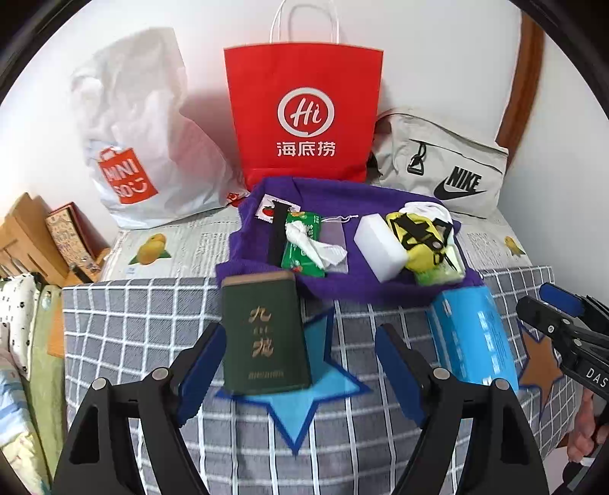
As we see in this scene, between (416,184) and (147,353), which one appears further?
(416,184)

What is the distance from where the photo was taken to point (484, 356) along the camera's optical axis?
0.609 feet

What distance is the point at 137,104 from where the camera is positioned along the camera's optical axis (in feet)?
0.604

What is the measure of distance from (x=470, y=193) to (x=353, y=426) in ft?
1.509

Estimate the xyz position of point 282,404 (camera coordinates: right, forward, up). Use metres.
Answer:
(-0.019, 0.220, -0.150)

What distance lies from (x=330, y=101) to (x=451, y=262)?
0.291m

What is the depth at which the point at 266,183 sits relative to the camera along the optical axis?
384 mm

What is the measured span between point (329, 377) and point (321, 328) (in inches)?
2.41

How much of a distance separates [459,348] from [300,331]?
0.583 ft

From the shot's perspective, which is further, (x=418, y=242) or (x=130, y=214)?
(x=130, y=214)

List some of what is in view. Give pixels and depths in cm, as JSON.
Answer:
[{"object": "dark green box", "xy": [265, 331], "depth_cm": 20.6}, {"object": "purple towel", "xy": [343, 198], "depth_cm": 39.7}, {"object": "green packet", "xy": [301, 248], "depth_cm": 30.3}, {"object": "checked cloth", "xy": [133, 324], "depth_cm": 25.3}]

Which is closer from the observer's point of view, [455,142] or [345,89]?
[345,89]

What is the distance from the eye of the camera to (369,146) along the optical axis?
0.349m

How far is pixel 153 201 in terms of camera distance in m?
0.298

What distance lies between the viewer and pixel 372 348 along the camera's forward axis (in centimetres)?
25.6

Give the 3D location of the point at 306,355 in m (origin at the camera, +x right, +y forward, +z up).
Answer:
(0.005, 0.200, -0.081)

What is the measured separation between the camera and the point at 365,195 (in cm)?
39.0

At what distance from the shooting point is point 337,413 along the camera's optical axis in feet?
0.697
